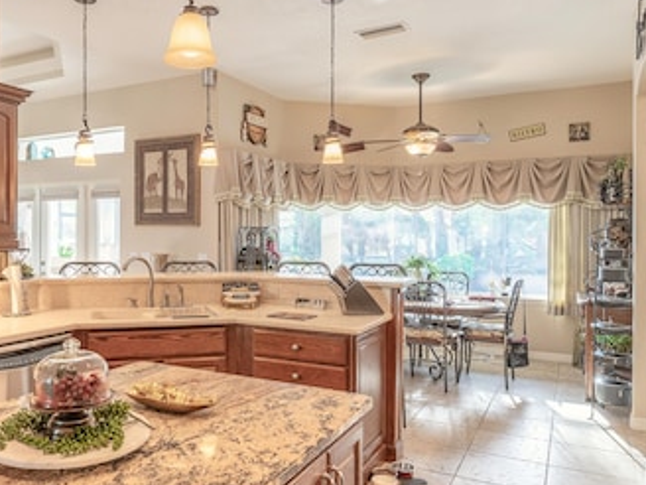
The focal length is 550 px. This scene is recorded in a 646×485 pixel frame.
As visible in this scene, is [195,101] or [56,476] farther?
[195,101]

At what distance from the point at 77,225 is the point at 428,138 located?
14.4 ft

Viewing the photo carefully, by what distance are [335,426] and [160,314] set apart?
2.27m

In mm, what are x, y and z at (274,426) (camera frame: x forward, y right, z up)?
(1545, -146, -517)

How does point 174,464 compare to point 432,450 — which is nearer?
point 174,464

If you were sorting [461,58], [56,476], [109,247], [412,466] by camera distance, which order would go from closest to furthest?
[56,476], [412,466], [461,58], [109,247]

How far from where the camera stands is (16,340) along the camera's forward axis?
2.72 metres

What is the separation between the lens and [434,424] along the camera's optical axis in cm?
445

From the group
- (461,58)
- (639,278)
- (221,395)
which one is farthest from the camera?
(461,58)

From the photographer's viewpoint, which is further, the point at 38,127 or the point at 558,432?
the point at 38,127

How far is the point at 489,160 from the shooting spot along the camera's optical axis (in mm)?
6957

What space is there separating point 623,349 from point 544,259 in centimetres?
247

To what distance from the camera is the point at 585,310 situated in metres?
5.30

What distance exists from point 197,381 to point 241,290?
198 cm

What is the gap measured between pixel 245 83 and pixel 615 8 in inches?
136

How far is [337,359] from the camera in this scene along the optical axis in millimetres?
3233

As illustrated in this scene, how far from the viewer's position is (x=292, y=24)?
439 centimetres

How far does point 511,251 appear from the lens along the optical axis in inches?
284

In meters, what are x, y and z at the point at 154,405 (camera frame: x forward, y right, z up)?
(1.60, -0.51, -0.49)

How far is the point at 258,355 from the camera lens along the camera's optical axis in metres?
3.45

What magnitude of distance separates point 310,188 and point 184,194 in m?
2.00

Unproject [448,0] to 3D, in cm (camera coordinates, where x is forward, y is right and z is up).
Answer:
(408, 86, 173)

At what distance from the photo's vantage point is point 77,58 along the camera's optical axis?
16.8 ft
